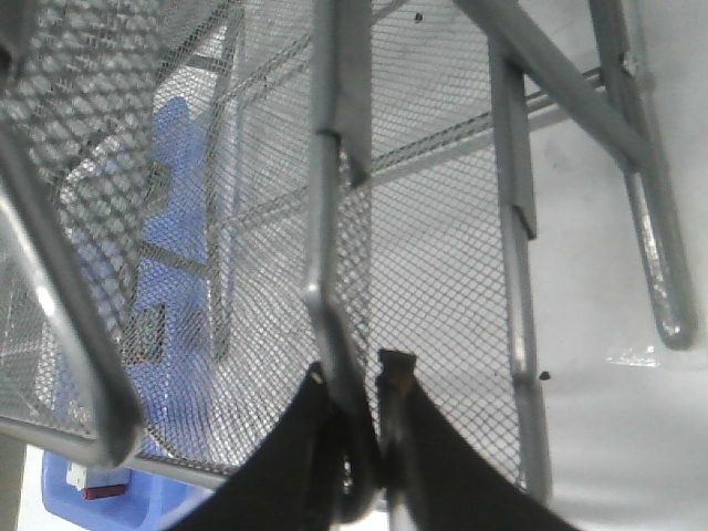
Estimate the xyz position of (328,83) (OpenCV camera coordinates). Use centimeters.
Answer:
(-0.4, -3.0, 9.7)

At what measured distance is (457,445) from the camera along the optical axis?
0.080 meters

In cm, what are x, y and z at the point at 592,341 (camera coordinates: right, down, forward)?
(8.6, 3.1, 19.4)

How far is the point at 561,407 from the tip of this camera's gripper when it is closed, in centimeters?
11.2

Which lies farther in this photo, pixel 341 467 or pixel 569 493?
pixel 569 493

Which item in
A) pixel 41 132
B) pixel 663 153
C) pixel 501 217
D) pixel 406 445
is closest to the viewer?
pixel 406 445

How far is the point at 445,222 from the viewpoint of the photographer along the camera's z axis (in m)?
0.247

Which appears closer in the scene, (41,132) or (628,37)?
(41,132)

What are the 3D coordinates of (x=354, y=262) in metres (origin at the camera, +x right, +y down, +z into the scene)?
(0.001, 0.002, 0.096)

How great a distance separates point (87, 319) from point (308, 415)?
0.123ft

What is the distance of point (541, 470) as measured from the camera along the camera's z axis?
0.463ft

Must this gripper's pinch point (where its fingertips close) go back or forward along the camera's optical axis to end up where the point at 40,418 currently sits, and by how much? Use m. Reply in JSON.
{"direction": "forward", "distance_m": 0.023}

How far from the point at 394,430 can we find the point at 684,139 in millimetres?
159

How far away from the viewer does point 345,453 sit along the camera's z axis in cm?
9.1

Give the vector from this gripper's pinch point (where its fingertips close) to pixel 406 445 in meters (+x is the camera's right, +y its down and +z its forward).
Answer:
(0.005, -0.004, -0.036)

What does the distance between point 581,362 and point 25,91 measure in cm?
19.7

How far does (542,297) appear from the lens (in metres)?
0.211

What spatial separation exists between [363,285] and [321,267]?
0.055 ft

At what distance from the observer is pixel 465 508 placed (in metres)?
0.065

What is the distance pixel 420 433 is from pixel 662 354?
131mm

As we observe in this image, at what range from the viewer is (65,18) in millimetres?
163

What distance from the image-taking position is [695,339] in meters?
0.172

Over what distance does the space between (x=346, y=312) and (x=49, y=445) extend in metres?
0.071

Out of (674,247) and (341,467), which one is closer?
(341,467)

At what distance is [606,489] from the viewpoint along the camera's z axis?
18.2cm

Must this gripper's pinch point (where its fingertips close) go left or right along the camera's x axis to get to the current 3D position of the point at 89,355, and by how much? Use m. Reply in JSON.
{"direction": "left", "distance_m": 0.037}

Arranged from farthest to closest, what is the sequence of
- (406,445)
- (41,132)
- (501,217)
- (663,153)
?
(663,153) → (41,132) → (501,217) → (406,445)
